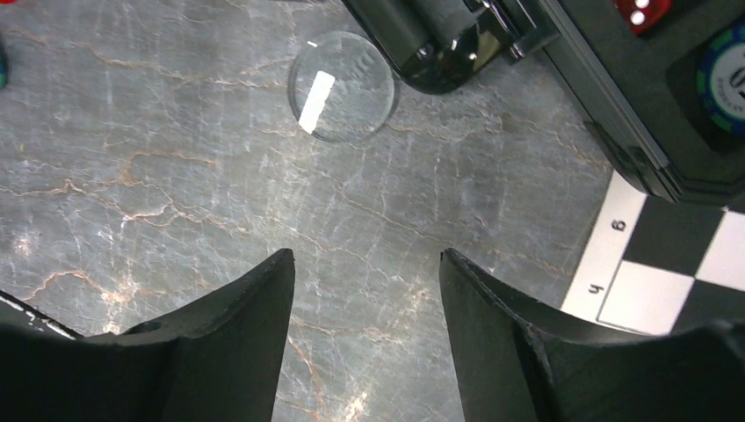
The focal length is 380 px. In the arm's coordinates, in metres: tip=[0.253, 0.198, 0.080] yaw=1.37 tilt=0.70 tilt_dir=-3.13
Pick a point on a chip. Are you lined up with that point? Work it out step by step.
Chip: at (720, 76)
Going straight down, the gripper lands at: (390, 216)
Offset right in the image ≈ 0.129 m
Offset up in the image ≈ 0.067 m
Image right, in the arm's axes = (cos(yaw), sin(yaw)) = (cos(1.37), sin(1.37)) = (0.199, 0.980)
Image up, in the arm's axes = (-sin(yaw), cos(yaw)) = (-0.980, 0.199)
Move = offset right × image right + offset up × image up = 0.129 × (0.199, 0.980) + 0.067 × (-0.980, 0.199) = (-0.040, 0.140) m
Goal = tip + move = (0.253, 0.198) + (-0.040, 0.140) = (0.213, 0.338) m
Distance to move = √((-0.040)² + 0.140²) = 0.146 m
Lined up (within 0.02 m)? 0.146 ≥ 0.02, so no
